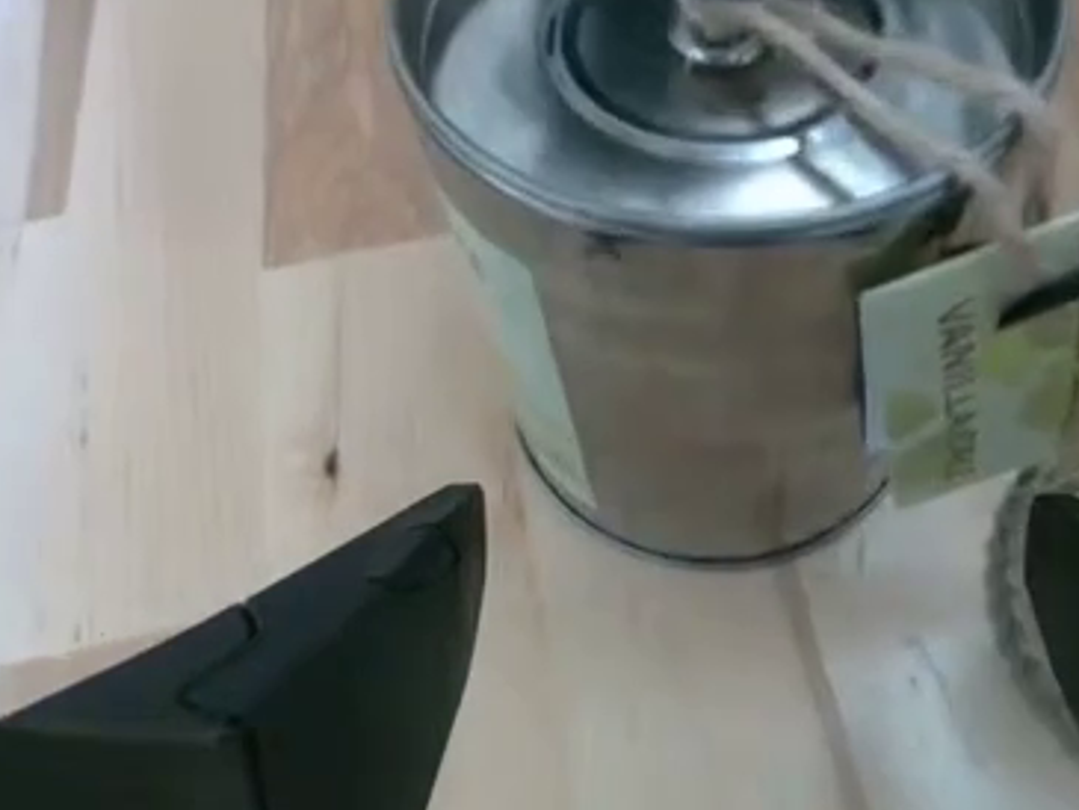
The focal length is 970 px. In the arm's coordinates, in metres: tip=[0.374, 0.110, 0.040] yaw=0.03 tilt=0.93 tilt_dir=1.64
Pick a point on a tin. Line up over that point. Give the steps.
Tin: pixel (713, 181)
Where the gripper would land: (760, 662)
Error right in the image ~ -0.005 m
Error up in the image ~ 0.023 m
Image right, in the arm's axes = (cos(yaw), sin(yaw)) = (cos(0.03), sin(0.03)) = (1.000, 0.030)
Image up, in the arm's axes = (-sin(yaw), cos(yaw)) = (-0.030, 1.000)
Move = error right * image right + error up * image up = -0.005 * (1.000, 0.030) + 0.023 * (-0.030, 1.000) = (-0.006, 0.023) m
New position = tip + move = (0.374, 0.110) + (-0.006, 0.023) = (0.368, 0.133) m
Distance to move = sqrt((-0.006)**2 + 0.023**2) = 0.024 m
Lined up before moving (within 0.02 m)? 0.024 >= 0.02, so no
